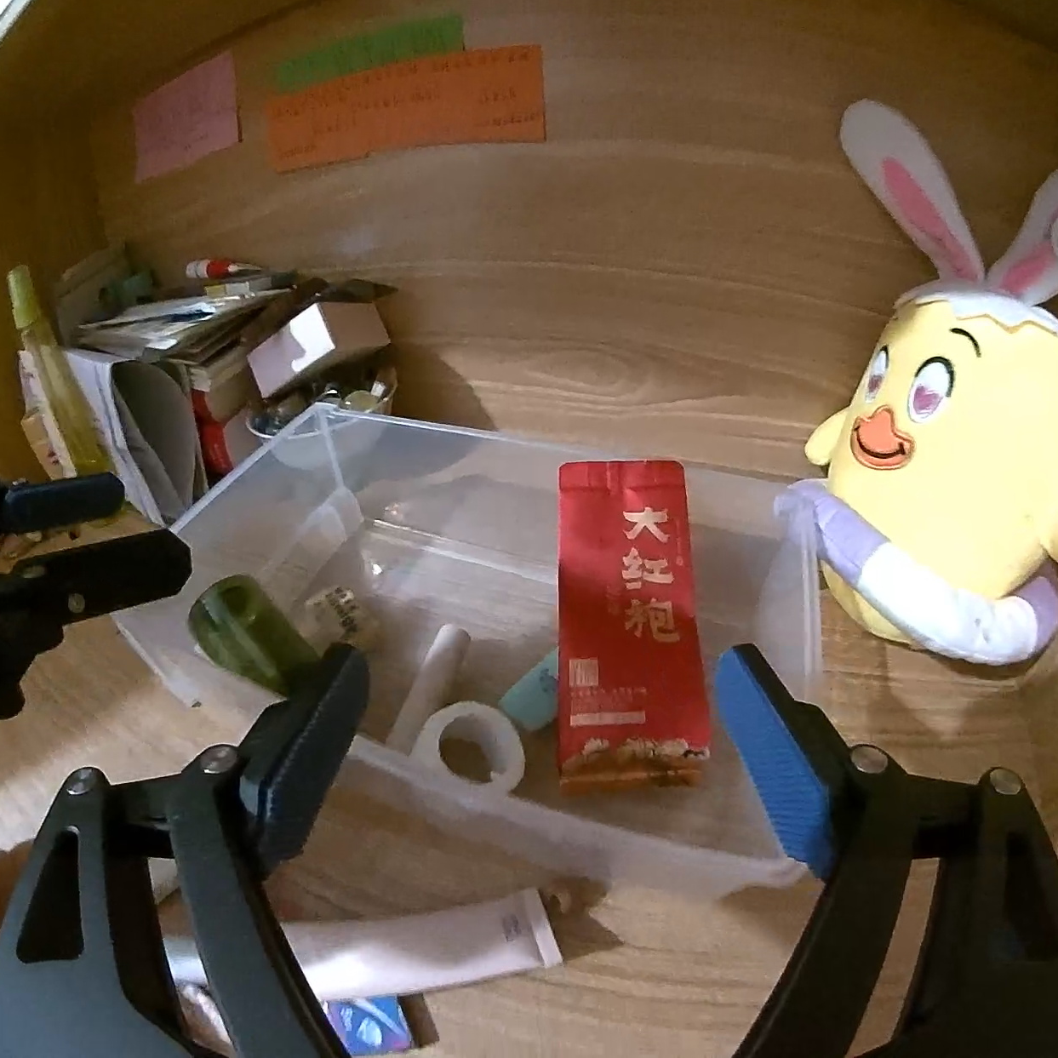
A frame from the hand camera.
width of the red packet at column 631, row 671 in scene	2.1 in
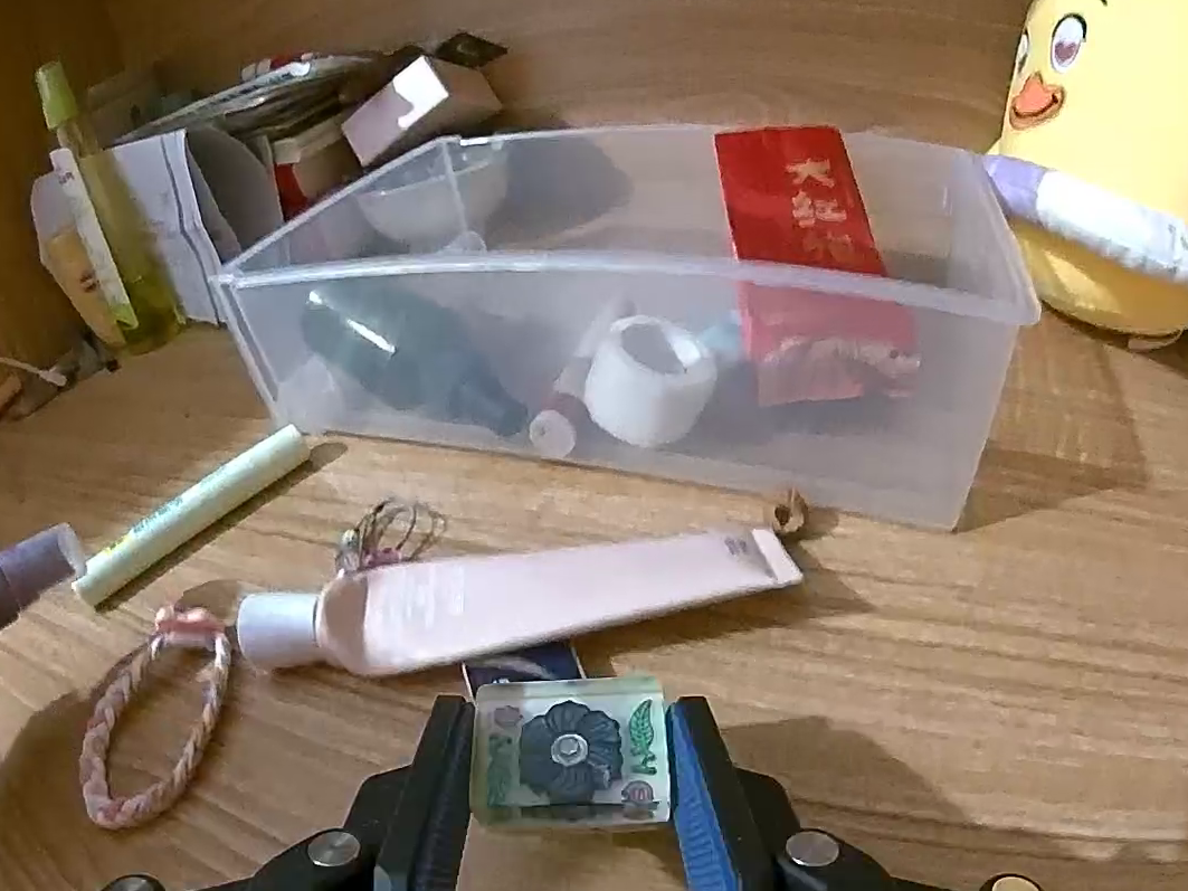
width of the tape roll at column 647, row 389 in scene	1.3 in
